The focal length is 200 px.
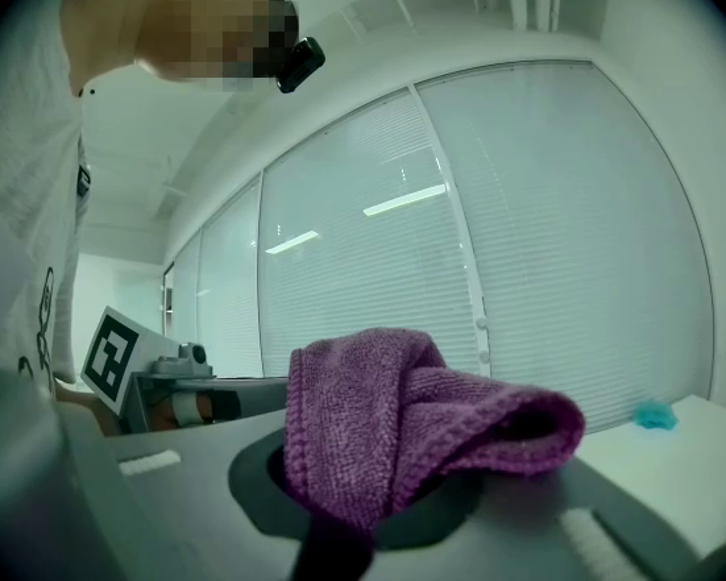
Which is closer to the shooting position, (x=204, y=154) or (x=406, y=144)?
(x=406, y=144)

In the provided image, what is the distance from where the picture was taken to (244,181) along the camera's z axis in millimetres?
1388

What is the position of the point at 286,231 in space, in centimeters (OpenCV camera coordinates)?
(-43.4, -33.9, 107.7)

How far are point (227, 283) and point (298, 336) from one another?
0.869m

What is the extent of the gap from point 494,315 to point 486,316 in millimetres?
27

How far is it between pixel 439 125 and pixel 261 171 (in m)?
1.227

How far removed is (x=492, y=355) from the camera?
22.18 inches

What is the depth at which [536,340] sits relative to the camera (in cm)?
50.1

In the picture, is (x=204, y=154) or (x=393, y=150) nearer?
(x=393, y=150)

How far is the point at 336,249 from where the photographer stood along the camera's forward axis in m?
0.898

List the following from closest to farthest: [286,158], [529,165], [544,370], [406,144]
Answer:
1. [544,370]
2. [529,165]
3. [406,144]
4. [286,158]

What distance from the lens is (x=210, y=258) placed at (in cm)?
158.6

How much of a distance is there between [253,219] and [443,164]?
1.222 m

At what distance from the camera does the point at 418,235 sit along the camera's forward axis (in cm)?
72.9

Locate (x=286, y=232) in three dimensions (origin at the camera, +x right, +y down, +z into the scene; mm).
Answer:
(-432, -330, 1074)

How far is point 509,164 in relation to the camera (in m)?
0.581

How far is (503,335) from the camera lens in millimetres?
555

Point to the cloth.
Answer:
(402,411)
